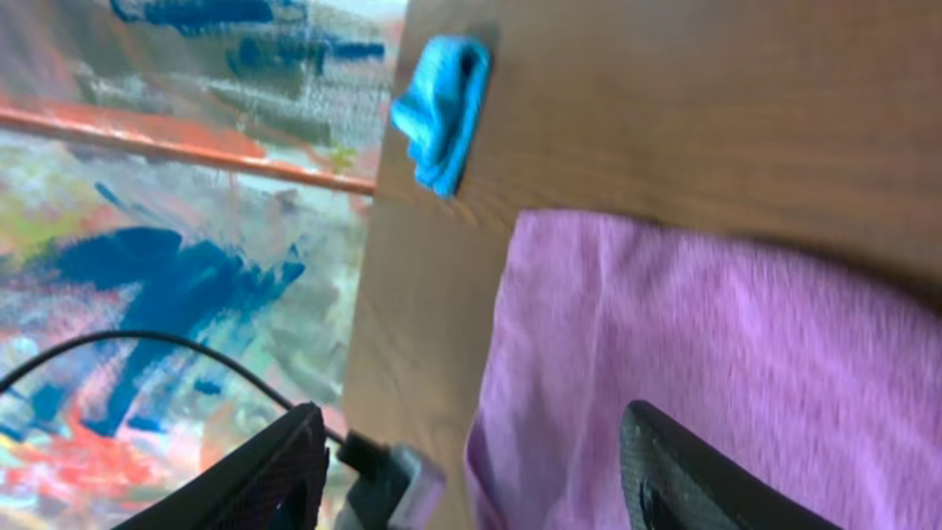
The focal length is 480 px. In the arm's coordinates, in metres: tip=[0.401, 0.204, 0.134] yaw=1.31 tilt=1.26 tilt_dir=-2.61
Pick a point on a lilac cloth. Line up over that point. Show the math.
Lilac cloth: pixel (721, 329)
Where the gripper would land: (870, 431)
Gap right in the image ~ -0.047 m
Gap up in the image ~ 0.039 m
Image right, in the arm's axes = (cos(yaw), sin(yaw)) = (cos(1.31), sin(1.31)) = (0.258, 0.966)
Image up, in the arm's axes = (-sin(yaw), cos(yaw)) = (-0.966, 0.258)
Move = gap right * image right + gap up * image up = -0.047 * (0.258, 0.966) + 0.039 * (-0.966, 0.258) = (-0.050, -0.035) m
Target = tip + move = (0.401, 0.204) + (-0.050, -0.035) = (0.351, 0.169) m
Length of the move = sqrt((-0.050)**2 + (-0.035)**2) = 0.061 m
Lined up already (within 0.02 m)? 0.061 >= 0.02, so no
